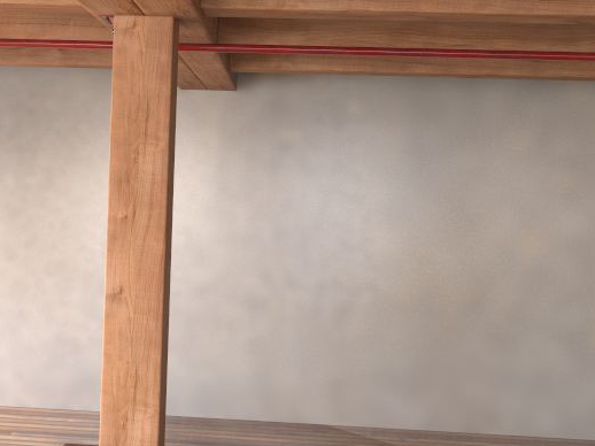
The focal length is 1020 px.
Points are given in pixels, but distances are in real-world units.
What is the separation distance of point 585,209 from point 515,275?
2.84 feet

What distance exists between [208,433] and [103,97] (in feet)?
10.7

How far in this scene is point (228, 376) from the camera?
31.7 feet

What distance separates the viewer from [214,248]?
31.5 feet

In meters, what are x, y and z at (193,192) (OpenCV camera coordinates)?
(-0.98, -0.29, 9.55)

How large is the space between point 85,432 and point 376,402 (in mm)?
2701

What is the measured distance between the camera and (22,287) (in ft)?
31.4

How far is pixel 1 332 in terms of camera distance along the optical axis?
9.59 meters

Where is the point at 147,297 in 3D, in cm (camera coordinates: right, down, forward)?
(-73, 36, 491)

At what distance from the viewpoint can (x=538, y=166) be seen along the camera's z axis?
9.61 meters

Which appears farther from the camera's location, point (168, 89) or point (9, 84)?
point (9, 84)

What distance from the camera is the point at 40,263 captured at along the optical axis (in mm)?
9559

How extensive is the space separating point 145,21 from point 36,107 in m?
4.97

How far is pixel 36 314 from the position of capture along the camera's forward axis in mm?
9587

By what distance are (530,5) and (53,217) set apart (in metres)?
5.86

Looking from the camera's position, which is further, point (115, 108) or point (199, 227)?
point (199, 227)

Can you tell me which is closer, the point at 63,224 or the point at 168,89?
the point at 168,89

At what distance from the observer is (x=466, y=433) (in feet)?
31.8

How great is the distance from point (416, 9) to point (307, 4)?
1.69 ft

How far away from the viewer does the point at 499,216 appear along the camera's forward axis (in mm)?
9624

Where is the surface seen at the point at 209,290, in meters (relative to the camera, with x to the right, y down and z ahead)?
(-0.83, 0.63, 9.61)
